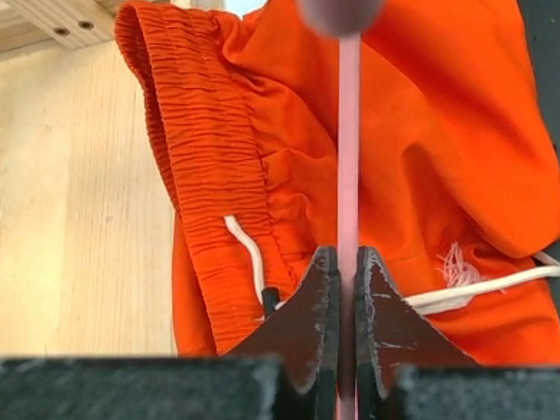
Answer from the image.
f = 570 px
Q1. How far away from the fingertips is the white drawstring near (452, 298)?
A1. 13.9 cm

